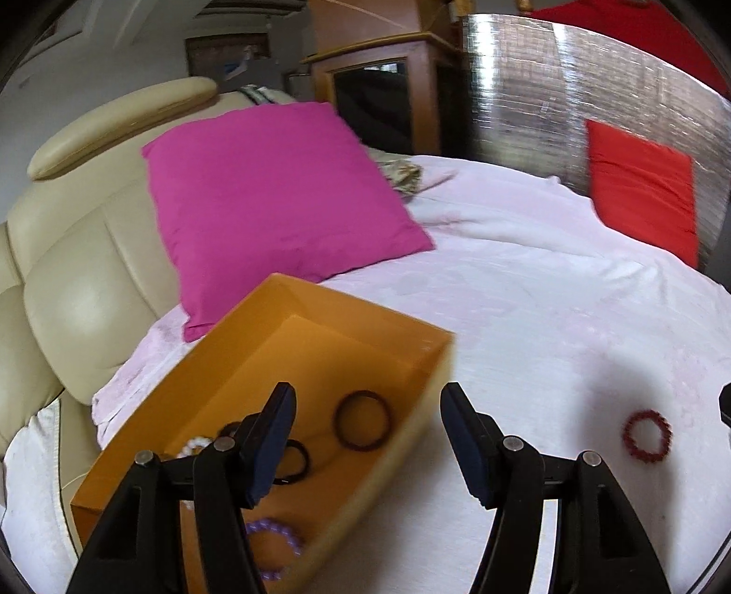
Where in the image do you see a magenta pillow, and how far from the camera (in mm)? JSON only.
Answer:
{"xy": [272, 199], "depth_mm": 346}

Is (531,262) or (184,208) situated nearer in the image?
(184,208)

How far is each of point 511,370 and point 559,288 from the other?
0.171m

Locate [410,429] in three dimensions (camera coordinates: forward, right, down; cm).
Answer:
(16.2, 2.8, 8.1)

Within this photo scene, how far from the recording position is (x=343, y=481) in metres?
0.175

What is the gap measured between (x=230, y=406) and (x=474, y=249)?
0.405 meters

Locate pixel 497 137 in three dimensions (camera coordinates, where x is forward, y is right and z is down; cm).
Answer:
(78.1, 43.8, -53.9)

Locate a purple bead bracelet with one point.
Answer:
[272, 549]

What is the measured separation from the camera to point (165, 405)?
0.686 ft

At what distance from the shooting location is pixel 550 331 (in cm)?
26.5

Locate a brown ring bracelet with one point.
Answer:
(363,426)

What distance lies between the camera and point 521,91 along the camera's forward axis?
2.059ft

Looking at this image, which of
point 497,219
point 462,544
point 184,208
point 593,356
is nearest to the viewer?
point 462,544

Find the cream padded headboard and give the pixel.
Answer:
(76,283)

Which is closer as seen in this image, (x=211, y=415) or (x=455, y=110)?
(x=211, y=415)

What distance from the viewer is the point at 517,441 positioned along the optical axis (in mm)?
70

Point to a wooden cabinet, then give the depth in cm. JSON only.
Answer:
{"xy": [379, 87], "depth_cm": 69.5}

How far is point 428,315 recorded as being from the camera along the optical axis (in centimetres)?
31.2

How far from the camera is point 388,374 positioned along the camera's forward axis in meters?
0.242

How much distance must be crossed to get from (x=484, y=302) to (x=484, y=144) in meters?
0.778

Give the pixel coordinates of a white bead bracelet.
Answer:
(196,444)

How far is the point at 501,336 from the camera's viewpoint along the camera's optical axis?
270 millimetres

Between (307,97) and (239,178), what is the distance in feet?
15.663
